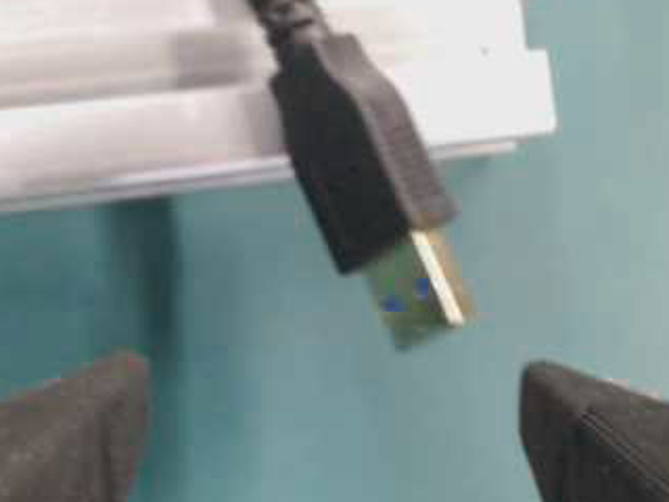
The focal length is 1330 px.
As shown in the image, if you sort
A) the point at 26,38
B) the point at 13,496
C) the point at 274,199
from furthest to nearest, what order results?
the point at 274,199 → the point at 26,38 → the point at 13,496

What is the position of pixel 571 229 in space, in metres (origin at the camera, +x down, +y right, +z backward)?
(-0.003, 0.037, -0.212)

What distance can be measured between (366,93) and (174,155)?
0.029m

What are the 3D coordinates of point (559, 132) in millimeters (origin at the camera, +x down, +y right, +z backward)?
(-18, 35, -212)

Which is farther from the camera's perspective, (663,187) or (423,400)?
(663,187)

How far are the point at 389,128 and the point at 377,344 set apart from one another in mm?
58

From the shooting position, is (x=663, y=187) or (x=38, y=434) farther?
(x=663, y=187)

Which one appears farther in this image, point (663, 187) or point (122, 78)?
point (663, 187)

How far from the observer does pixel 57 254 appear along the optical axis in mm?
198

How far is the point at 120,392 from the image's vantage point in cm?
11.6

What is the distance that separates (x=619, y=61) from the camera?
21.3 cm

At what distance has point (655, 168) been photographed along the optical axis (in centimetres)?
21.4

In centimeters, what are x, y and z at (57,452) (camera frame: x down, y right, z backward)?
(1.5, -2.0, -9.7)

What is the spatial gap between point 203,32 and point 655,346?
0.292ft

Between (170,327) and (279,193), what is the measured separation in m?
0.026

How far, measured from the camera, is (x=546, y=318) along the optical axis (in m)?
0.210

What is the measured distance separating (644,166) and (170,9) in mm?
82

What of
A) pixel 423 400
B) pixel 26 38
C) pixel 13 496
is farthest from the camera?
pixel 26 38

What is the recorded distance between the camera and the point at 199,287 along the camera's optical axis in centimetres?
20.1

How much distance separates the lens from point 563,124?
8.34 inches

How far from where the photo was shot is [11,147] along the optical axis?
16.8cm

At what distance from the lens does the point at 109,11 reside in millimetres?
175
